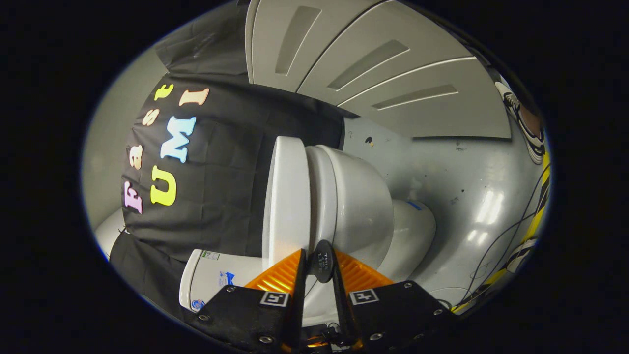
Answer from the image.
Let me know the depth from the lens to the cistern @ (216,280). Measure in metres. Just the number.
0.286

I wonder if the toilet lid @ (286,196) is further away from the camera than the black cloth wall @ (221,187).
no

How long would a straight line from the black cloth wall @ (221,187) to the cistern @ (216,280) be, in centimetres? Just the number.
75.7

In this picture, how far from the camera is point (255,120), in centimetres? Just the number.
88.5

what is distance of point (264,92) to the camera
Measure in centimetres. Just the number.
86.2

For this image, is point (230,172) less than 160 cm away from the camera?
yes

